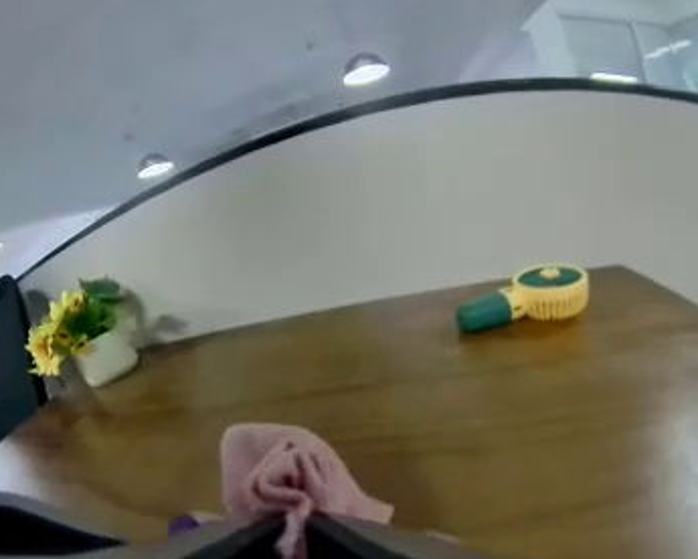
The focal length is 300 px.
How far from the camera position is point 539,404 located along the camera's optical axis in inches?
7.58

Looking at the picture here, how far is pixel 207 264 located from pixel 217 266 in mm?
19

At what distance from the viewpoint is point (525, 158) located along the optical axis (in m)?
0.41

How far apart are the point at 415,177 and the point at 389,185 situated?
0.122ft

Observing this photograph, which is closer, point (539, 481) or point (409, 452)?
point (539, 481)

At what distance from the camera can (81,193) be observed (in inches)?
151.21

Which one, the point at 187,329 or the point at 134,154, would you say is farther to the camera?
the point at 134,154

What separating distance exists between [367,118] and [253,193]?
7.55 inches

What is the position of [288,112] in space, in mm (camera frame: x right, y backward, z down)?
(-972, -5256, -2973)

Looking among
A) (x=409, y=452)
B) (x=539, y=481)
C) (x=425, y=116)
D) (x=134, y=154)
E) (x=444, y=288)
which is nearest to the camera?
(x=539, y=481)

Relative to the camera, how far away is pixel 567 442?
0.15 m

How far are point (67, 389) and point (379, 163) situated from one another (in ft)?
2.27

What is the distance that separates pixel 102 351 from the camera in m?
0.40

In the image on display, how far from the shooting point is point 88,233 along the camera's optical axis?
1.636ft

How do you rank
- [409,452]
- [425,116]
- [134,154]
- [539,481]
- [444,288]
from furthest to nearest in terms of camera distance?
[134,154] > [444,288] > [425,116] > [409,452] > [539,481]

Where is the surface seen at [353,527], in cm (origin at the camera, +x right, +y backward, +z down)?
(0.4, -7.8, 7.8)

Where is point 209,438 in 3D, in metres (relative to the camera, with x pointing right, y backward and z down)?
(-0.122, -0.224, 0.136)

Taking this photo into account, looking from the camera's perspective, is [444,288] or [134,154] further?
[134,154]

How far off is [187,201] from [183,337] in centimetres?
25.6

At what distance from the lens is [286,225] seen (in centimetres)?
46.4

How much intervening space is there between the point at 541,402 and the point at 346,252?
12.96 inches

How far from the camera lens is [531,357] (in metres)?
0.25

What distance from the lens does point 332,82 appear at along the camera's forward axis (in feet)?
15.91
